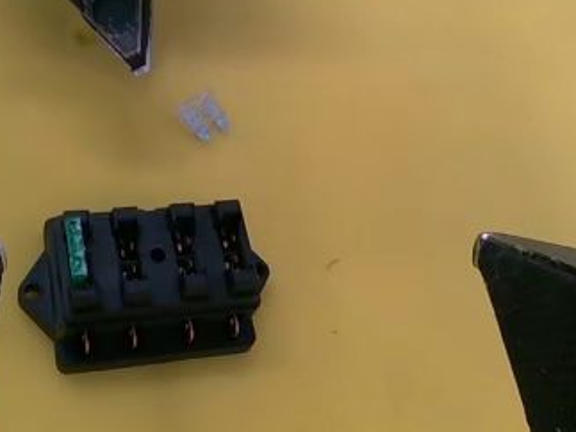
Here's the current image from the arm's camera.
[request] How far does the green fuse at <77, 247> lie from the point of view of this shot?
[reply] It's roughly 19.7 cm from the lens.
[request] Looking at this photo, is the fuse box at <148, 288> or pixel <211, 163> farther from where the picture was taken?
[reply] I think pixel <211, 163>.
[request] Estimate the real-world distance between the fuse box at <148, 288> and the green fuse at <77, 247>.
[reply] 2.4 cm
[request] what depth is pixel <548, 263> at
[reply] 9.3 cm, roughly.
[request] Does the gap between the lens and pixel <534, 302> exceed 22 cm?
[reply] no
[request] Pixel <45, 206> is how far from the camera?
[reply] It's 23.7 cm away.
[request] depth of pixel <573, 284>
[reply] Somewhere near 8.6 cm.
